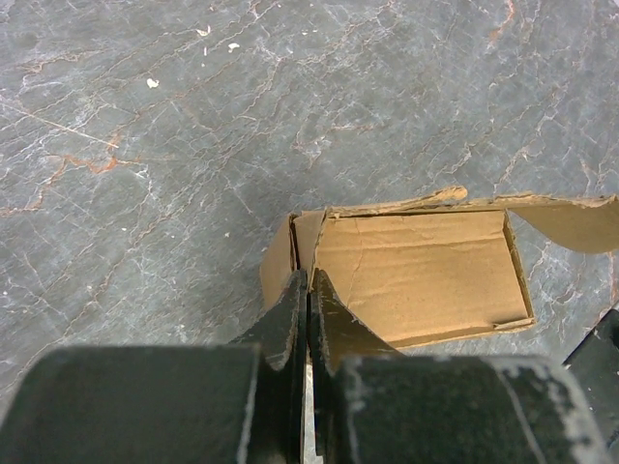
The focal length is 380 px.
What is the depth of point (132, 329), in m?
0.219
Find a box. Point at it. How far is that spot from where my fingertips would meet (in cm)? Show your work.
Where the fingertips would meet: at (309, 282), depth ≈ 14.9 cm
Box: at (427, 268), depth ≈ 17.1 cm
Forward = object depth − fingertip depth = 17.1 − 14.9 = 2.2 cm
Right of the fingertips ≈ 5.3 cm
Down from the fingertips ≈ -0.4 cm
Distance = √(forward² + right² + down²) = √(2.2² + 5.3² + (-0.4)²) = 5.8 cm
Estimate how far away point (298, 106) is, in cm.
29.8
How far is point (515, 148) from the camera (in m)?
0.352
